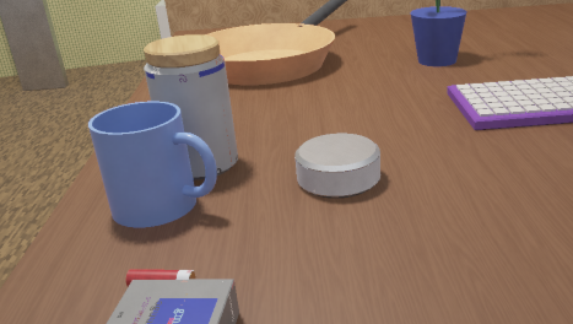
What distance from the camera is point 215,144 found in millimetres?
602

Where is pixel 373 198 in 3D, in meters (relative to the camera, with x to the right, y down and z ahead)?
(0.084, 0.035, 0.548)

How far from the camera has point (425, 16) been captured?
87.5cm

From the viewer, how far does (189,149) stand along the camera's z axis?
59.6 centimetres

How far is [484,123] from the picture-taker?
662 millimetres

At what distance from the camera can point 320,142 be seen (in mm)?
590

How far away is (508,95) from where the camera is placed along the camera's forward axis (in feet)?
2.353

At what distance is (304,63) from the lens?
0.883 m

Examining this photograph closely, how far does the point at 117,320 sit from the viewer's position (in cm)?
38.0

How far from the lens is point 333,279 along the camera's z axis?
44.3 centimetres

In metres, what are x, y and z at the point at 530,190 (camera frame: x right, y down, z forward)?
(0.233, 0.028, 0.532)

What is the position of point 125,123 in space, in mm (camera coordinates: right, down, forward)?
(-153, -37, 573)
